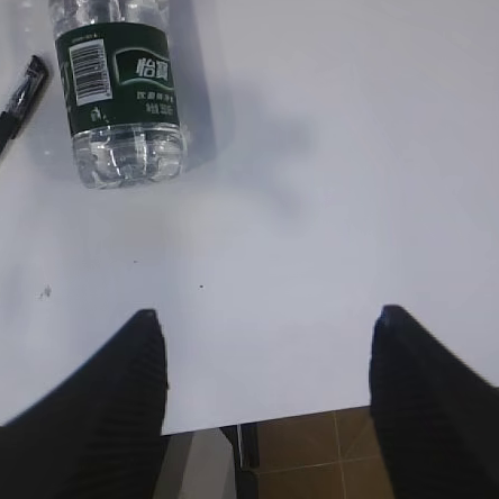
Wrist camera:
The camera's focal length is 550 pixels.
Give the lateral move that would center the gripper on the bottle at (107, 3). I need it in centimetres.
left by 7.9 cm
